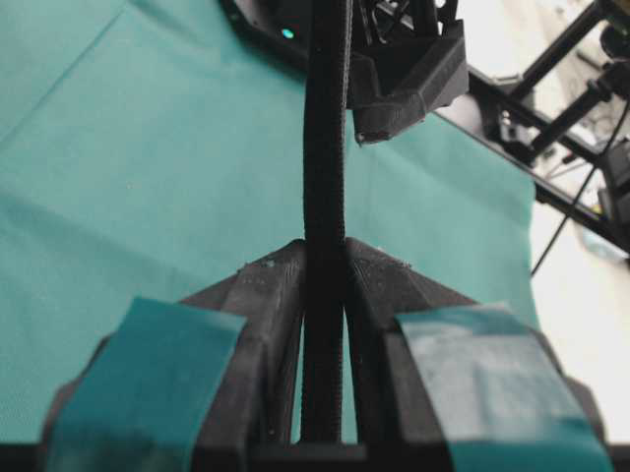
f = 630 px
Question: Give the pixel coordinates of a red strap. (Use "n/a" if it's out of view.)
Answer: n/a

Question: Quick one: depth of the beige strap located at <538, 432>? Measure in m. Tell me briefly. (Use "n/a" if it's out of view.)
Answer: n/a

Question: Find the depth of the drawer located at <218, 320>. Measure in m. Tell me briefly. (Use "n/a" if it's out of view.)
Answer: n/a

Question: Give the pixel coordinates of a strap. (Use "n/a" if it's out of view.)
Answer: <326, 148>

